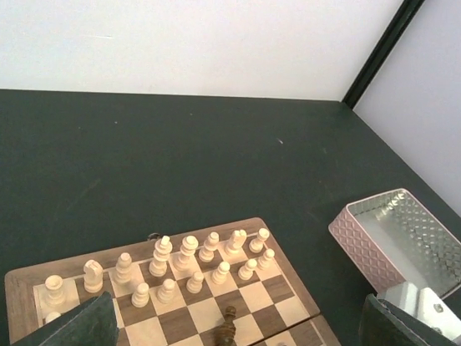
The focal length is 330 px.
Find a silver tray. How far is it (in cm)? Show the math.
Pixel: (397, 242)
Edges: (354, 202), (447, 295)
Apparent size = sqrt((447 - 354)^2 + (295 - 202)^2) = 132 px
Real size ≈ 20.2 cm
Depth = focal length * real size / apparent size = 330 * 20.2 / 132 = 50.5 cm
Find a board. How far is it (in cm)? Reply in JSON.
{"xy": [164, 340], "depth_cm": 29.6}
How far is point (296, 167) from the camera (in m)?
0.594
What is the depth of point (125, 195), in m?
0.423
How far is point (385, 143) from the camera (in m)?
0.783
